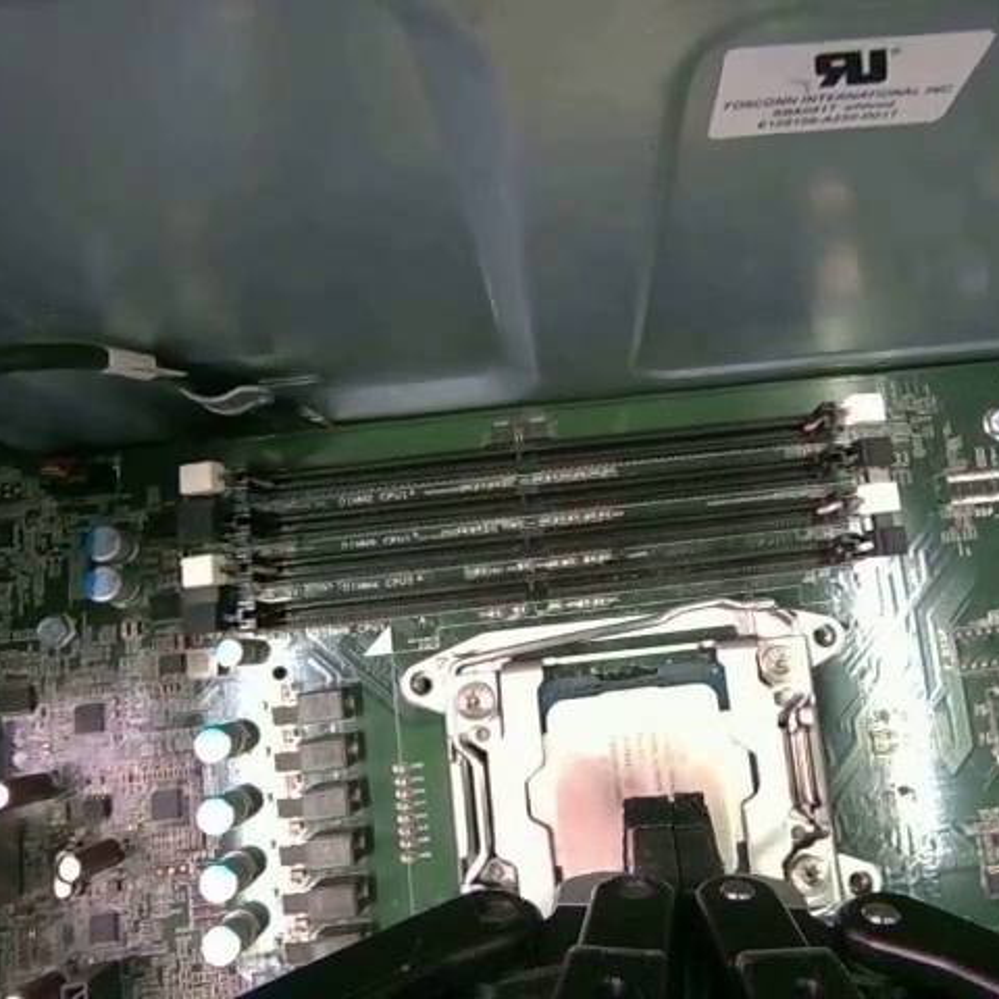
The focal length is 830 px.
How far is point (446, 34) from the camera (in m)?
0.082
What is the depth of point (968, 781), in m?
0.191
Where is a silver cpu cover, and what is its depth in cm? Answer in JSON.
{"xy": [571, 719], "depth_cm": 18.2}
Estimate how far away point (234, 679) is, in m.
0.187
